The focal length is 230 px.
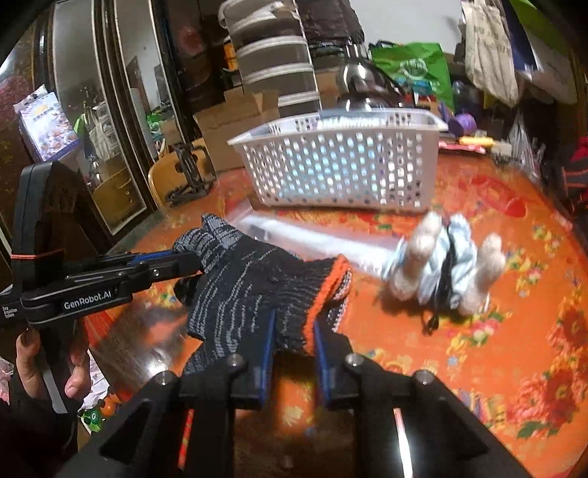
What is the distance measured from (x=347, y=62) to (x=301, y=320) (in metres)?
0.57

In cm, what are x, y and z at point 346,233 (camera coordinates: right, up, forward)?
(6.5, 0.7, 28.2)

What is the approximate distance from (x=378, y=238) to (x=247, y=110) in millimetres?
467

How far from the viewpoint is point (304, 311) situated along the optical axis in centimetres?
11.4

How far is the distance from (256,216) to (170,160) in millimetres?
517

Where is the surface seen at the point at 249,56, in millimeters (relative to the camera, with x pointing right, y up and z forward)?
(-133, 560, 540)

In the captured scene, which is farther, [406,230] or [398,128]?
[406,230]

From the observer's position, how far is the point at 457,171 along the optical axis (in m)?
0.38

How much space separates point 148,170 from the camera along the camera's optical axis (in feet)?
2.69

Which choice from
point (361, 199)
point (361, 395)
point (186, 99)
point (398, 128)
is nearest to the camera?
point (361, 395)

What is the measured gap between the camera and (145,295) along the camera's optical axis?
0.875 feet

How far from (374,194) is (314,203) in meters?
0.09

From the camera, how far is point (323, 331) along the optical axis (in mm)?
96

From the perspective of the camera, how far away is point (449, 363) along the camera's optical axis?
0.420 feet

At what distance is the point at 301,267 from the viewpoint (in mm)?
142

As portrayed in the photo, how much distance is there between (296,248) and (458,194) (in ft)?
0.93

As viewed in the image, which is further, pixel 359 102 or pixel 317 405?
pixel 359 102

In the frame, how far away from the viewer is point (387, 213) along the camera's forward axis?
0.990 ft

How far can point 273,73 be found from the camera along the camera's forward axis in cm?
55.5

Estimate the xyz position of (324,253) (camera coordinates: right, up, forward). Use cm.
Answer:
(3.3, -1.5, 24.6)

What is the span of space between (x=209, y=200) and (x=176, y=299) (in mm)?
282

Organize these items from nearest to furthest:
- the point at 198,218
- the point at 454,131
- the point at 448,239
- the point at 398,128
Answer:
the point at 448,239
the point at 398,128
the point at 198,218
the point at 454,131
